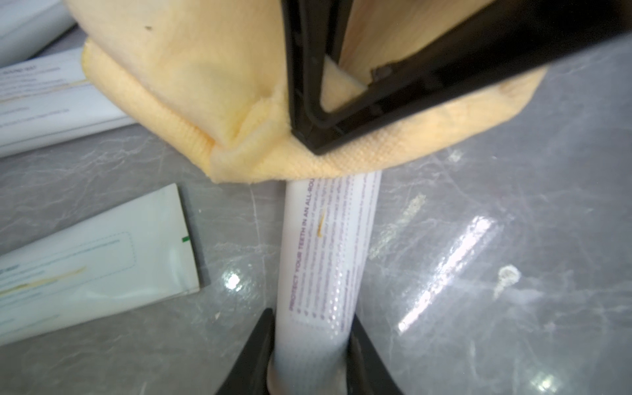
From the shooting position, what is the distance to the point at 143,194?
112 millimetres

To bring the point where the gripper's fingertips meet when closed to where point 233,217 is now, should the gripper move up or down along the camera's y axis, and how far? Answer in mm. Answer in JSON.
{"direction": "up", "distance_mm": 40}

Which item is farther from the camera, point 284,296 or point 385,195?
point 385,195

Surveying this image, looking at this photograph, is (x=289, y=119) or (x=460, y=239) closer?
(x=289, y=119)

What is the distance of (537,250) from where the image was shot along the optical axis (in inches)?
3.64

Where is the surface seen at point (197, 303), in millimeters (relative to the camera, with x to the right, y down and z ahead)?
(-53, 48, 104)

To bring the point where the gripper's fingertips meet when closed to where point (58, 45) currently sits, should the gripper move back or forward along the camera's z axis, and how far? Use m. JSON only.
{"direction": "forward", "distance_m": 0.029}

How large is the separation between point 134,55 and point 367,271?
0.128 meters

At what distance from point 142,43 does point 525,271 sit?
0.586ft

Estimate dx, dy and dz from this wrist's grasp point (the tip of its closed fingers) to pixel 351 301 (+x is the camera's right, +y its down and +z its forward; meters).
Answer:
(0.014, -0.015, -0.018)

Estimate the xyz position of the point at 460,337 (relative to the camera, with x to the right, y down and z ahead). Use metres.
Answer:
(0.063, 0.056, 0.092)

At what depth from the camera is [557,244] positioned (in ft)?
0.301

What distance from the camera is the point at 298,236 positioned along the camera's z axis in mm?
80

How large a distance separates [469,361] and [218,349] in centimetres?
10.8

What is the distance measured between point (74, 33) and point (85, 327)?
0.148 meters

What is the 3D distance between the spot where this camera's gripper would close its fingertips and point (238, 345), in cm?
3.5

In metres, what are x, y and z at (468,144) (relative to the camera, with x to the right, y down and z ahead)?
(0.071, -0.021, 0.099)

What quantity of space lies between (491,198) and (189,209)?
0.138m

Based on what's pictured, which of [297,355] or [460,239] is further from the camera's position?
[460,239]

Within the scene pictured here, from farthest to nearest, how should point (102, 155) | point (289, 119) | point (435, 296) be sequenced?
point (102, 155)
point (435, 296)
point (289, 119)

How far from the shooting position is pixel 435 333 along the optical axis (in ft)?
0.306

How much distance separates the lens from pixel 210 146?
0.094m

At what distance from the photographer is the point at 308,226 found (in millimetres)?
80

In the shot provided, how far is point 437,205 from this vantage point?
0.320 feet

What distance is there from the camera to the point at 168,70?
0.291 ft

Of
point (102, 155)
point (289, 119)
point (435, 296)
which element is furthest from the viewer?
point (102, 155)

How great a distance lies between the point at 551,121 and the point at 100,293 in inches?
8.10
